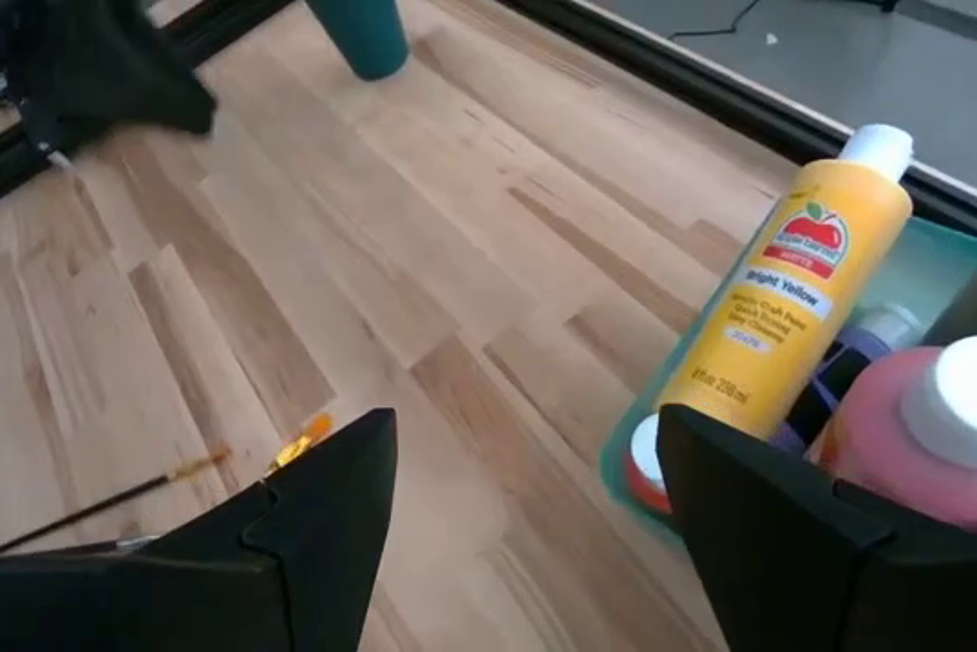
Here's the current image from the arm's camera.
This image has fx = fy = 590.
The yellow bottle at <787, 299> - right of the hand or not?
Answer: Yep.
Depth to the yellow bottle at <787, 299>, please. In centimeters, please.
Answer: 24.0
